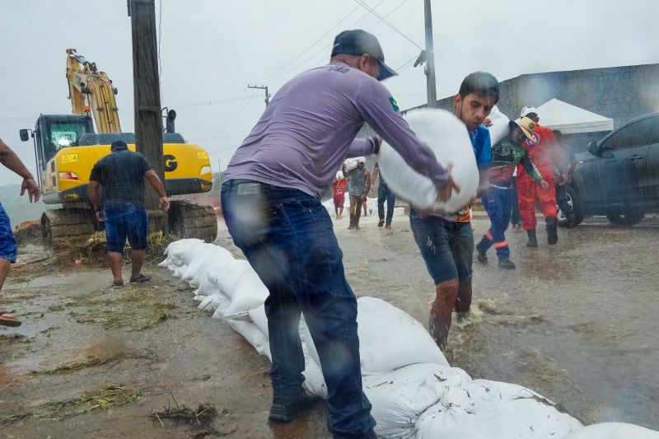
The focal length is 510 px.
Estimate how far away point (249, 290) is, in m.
3.031
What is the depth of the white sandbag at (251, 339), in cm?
282.0
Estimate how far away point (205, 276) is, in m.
4.232
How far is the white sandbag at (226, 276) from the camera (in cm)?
361.5
